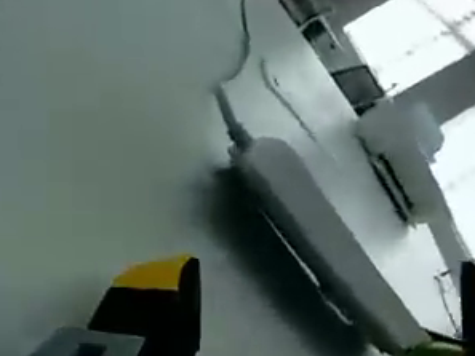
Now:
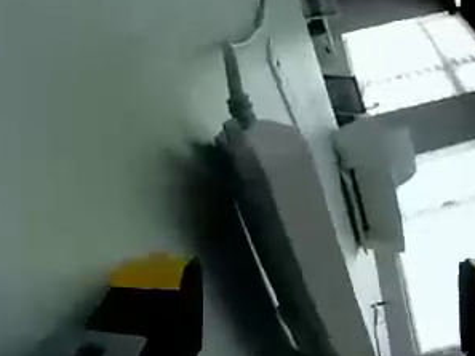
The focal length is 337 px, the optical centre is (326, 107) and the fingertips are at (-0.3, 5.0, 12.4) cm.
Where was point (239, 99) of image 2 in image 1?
[234, 128]
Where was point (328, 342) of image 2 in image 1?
[367, 312]
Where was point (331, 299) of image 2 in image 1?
[360, 279]
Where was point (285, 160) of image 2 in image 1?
[285, 170]
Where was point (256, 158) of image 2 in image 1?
[259, 174]
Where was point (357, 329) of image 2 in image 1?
[391, 299]
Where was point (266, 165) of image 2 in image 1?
[270, 178]
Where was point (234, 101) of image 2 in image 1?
[231, 130]
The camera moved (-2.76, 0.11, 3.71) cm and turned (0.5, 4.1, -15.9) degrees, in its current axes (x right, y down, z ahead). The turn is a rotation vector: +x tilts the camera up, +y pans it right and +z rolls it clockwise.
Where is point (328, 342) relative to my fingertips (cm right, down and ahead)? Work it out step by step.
Match in image 1: (367, 312)
Lens distortion: too large to triangulate
Depth by eye ≈ 14.7 cm
Right of the camera ≈ 0.1 cm
Down from the camera ≈ 12.5 cm
From the fingertips = (right, down, depth) − fingertips = (0.1, 12.5, 14.7) − (-0.3, 5.0, 12.4) = (0.4, 7.5, 2.3) cm
Would closing now pinch that exact spot? no
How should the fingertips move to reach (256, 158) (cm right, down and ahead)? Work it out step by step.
Match in image 1: (259, 174)
Lens distortion: small
Corrected for the turn = (259, 174) rotated by (-0.5, -4.1, 15.9) degrees = (217, 154)
Disparity in x = 217 − 256 = -39 px
Pixels from centre = 217 − 326 = -109 px
Depth = (focal length × move right − pixels from centre × move ahead) ÷ disparity = (337 × (-2.76) − (-109) × 3.71) ÷ (-39) = (-930.12 − (-404.39)) ÷ (-39) = -525.73 ÷ (-39) = 13.5 cm
Right of the camera = (x − centre x) × depth ÷ focal length = (256 − 326) × 13.5 ÷ 337 = -2.8 cm
Down from the camera = (y − centre y) × depth ÷ focal length = (158 − 107) × 13.5 ÷ 337 = 2.0 cm
From the fingertips = (right, down, depth) − fingertips = (-2.8, 2.0, 13.5) − (-0.3, 5.0, 12.4) = (-2.5, -3.0, 1.1) cm
Would closing now pinch that exact spot? no
